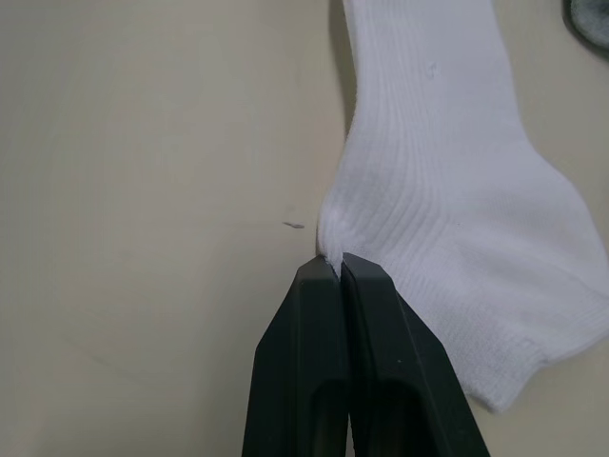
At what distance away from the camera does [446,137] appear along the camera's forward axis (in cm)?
11.7

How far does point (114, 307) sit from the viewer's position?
0.293 feet

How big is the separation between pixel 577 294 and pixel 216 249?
0.103 meters

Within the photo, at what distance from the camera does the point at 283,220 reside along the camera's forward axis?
0.104 m

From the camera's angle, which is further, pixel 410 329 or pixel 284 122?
pixel 284 122

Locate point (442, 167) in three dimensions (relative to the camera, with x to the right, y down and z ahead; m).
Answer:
(0.042, -0.018, 0.112)

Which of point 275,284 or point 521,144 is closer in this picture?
point 275,284

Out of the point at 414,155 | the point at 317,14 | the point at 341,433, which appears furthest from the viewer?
the point at 317,14

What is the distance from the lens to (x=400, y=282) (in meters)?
0.098

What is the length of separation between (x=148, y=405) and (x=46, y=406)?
0.070 ft

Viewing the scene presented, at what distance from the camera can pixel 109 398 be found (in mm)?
83

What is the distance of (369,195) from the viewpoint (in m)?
0.102

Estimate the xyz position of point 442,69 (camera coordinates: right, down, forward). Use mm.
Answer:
(47, -54, 126)

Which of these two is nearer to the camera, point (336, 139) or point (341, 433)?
point (341, 433)

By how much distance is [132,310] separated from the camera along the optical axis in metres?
0.090

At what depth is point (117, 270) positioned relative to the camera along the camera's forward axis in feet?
0.301

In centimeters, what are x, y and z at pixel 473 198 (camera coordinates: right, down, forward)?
(5.1, -0.8, 11.1)

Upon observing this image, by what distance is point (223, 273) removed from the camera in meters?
0.097

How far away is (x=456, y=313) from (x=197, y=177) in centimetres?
7.9

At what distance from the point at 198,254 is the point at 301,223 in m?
0.029

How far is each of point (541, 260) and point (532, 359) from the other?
3.1cm

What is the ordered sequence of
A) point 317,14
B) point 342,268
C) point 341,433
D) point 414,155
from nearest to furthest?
point 341,433 < point 342,268 < point 414,155 < point 317,14
